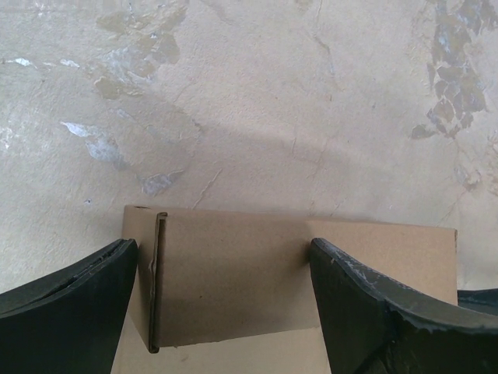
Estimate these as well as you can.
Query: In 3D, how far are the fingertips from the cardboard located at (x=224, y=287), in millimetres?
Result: 19 mm
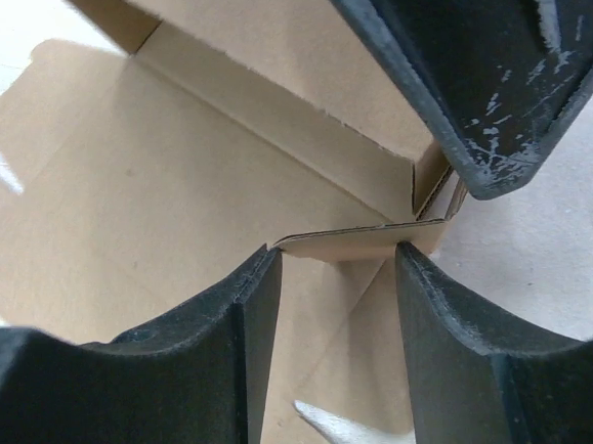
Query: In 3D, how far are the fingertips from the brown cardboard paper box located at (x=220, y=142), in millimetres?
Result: 106 mm
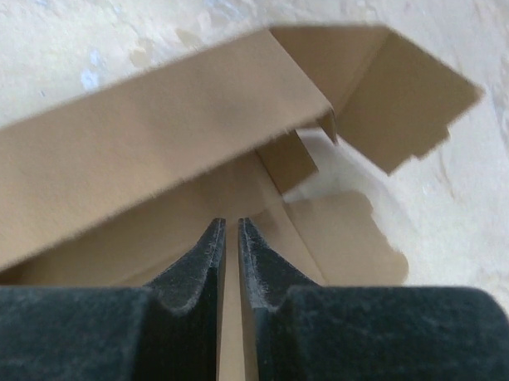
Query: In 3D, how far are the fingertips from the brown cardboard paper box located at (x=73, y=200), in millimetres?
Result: 62 mm
